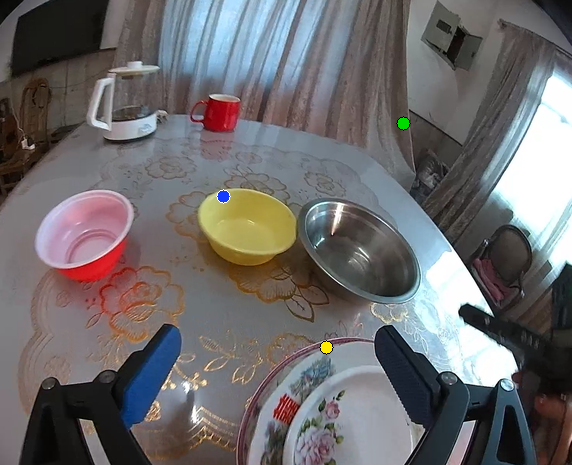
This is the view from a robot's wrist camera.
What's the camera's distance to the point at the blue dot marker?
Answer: ~29.0 cm
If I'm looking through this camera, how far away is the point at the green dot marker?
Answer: ~164.6 cm
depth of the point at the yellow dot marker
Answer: ~17.8 cm
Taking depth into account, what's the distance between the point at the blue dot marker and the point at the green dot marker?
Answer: ~191.1 cm
